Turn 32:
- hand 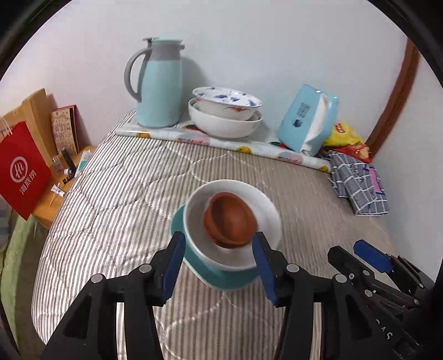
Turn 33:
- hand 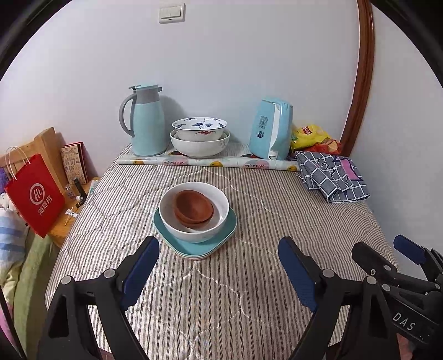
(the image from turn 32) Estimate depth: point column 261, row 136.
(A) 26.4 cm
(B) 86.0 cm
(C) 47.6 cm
(C)

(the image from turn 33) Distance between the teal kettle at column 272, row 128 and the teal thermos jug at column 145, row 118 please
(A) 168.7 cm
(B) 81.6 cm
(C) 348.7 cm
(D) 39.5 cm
(D)

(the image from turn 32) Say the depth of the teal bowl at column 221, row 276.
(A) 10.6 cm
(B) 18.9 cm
(B)

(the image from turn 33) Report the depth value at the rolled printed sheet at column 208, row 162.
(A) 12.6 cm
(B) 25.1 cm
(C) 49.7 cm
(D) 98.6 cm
(C)

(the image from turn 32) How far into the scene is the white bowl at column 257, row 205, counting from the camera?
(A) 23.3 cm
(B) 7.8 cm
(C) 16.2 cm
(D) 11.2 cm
(A)

